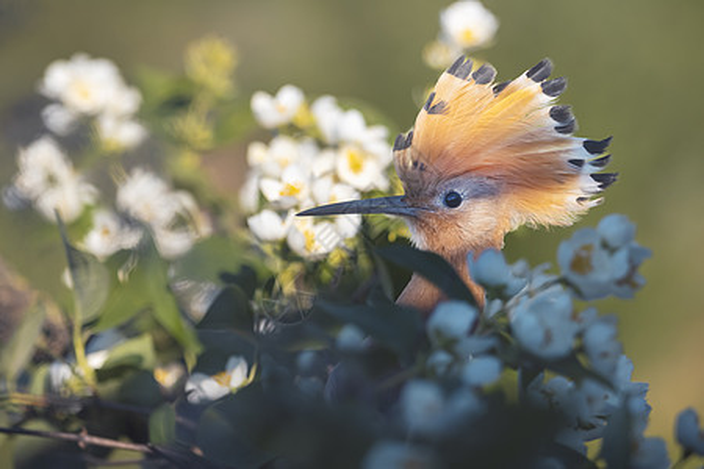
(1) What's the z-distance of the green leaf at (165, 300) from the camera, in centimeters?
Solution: 44.8 centimeters
